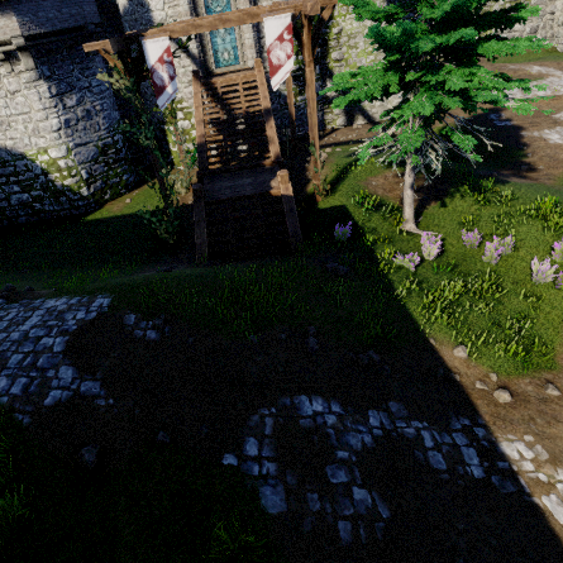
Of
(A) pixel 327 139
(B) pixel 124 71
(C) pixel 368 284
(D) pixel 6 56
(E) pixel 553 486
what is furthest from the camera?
(A) pixel 327 139

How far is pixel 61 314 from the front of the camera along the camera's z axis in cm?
866

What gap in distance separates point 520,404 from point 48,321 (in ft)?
32.5

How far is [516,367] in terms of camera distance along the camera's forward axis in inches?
383

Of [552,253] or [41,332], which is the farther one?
[552,253]

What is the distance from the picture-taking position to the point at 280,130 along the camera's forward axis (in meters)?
23.3

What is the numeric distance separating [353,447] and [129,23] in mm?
23131

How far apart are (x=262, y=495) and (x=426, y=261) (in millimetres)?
8520

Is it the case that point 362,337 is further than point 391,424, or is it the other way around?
point 362,337

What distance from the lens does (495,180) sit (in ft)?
53.3

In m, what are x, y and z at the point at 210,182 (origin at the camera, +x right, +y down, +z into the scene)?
(-2.78, -3.87, 15.23)

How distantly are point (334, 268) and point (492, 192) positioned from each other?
309 inches

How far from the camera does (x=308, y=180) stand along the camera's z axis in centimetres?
1746

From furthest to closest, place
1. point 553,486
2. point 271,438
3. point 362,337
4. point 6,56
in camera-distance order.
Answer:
1. point 6,56
2. point 362,337
3. point 553,486
4. point 271,438

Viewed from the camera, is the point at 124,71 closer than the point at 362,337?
No

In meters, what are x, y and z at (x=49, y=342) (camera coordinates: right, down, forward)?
(-4.69, 1.21, 7.81)

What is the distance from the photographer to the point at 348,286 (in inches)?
420

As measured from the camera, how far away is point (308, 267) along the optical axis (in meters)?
11.3

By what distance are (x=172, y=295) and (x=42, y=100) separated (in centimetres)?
1441

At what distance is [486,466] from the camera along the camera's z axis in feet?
25.5

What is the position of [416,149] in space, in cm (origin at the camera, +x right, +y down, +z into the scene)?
(405, -405, 1256)

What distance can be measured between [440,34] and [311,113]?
4.52 m

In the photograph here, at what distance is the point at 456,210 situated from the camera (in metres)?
14.9
